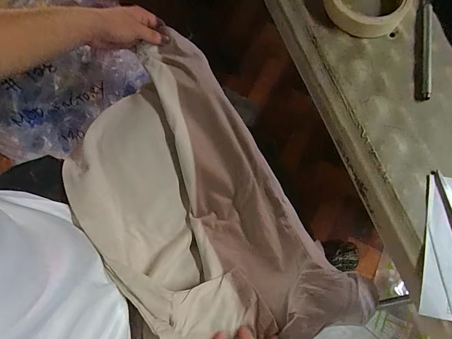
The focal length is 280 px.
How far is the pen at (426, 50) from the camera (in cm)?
30.6
